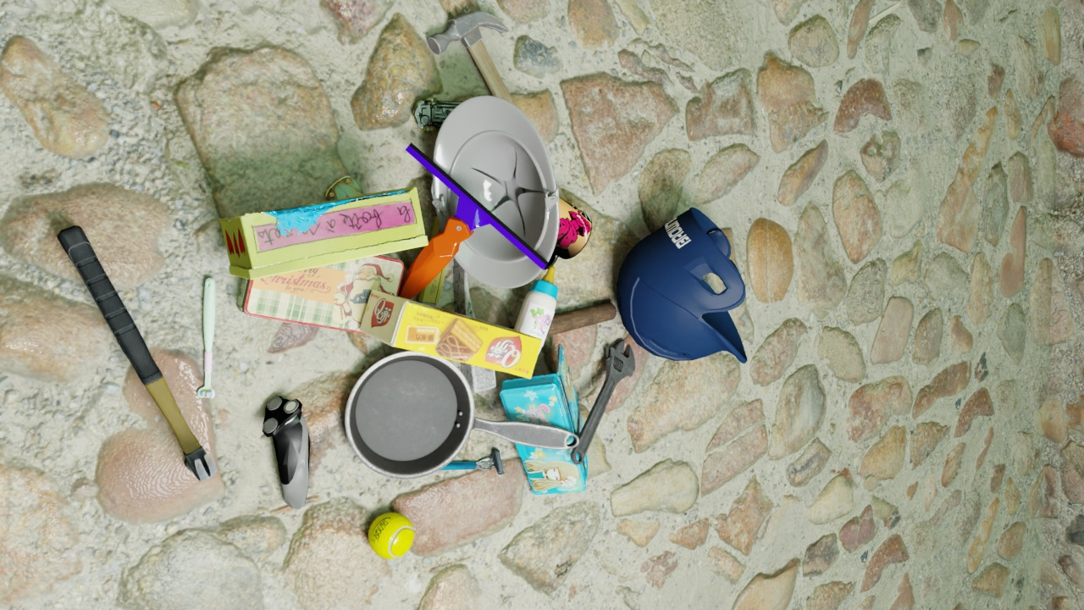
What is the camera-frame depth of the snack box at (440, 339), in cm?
108.0
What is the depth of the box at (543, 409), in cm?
127.4
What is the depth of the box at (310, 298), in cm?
104.4
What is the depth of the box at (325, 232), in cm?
95.0
